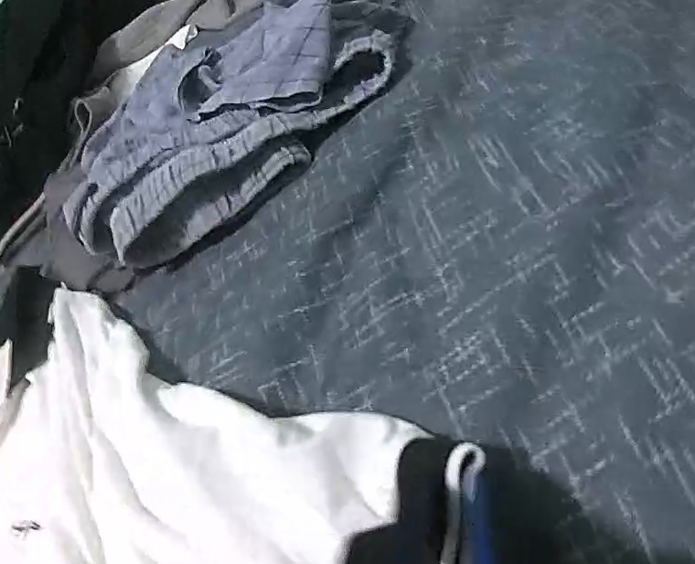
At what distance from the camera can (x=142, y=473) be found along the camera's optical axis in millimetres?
180

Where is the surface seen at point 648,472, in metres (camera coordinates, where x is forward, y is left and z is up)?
(0.106, -0.066, -0.042)

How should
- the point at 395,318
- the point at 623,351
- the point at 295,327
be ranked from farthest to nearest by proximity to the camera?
the point at 295,327, the point at 395,318, the point at 623,351

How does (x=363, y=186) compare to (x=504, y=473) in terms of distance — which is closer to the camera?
(x=504, y=473)

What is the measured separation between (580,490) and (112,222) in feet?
0.787

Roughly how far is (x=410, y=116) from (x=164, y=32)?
0.445 meters

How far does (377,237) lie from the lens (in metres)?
0.195

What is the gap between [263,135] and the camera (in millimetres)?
247

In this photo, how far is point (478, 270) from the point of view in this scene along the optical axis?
161 millimetres

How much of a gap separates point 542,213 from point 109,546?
0.615 ft

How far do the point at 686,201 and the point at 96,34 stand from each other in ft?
2.033

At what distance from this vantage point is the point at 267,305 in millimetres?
213

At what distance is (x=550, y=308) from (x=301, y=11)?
0.657ft

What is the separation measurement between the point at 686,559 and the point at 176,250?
0.245 metres

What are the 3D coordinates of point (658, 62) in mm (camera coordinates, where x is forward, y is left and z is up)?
(161, -102, 79)

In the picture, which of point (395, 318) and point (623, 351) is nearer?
point (623, 351)

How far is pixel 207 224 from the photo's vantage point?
25.7 centimetres

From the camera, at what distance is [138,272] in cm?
29.9

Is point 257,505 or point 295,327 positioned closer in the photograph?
point 257,505

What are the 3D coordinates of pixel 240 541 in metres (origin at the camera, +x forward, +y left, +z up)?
(0.144, 0.032, -0.071)

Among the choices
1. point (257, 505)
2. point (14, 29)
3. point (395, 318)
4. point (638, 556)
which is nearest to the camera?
point (638, 556)

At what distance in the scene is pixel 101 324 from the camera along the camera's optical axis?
0.864ft

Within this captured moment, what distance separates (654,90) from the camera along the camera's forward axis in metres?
0.156
